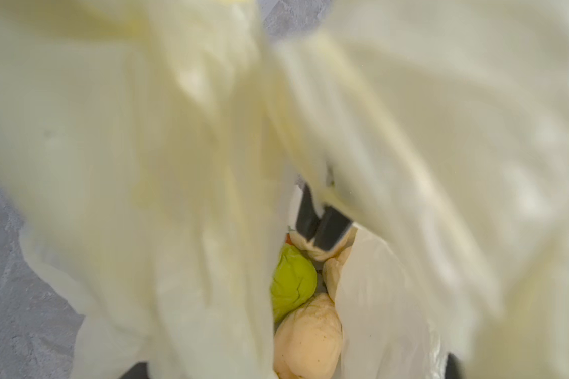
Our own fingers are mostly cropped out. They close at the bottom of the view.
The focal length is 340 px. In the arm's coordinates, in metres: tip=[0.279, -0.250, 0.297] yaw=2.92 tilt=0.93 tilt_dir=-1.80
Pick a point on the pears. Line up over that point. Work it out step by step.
Pears: at (308, 349)
Where the gripper would land: (299, 365)
Error right in the picture ≈ 0.009 m
Error up in the picture ≈ 0.011 m
Picture right, in the arm's axes = (cos(yaw), sin(yaw)) = (cos(2.92), sin(2.92)) = (-0.976, 0.220)
Picture up, in the arm's axes = (-sin(yaw), cos(yaw)) = (-0.220, -0.976)
Move = error right · picture right + error up · picture up = 0.009 · (-0.976, 0.220) + 0.011 · (-0.220, -0.976) = (-0.011, -0.009) m
Target = tip + move = (0.279, -0.250) + (-0.011, -0.009) = (0.268, -0.259) m
Distance to move = √((-0.011)² + (-0.009)²) = 0.014 m
Lined up already (within 0.02 m)? 0.014 < 0.02, so yes
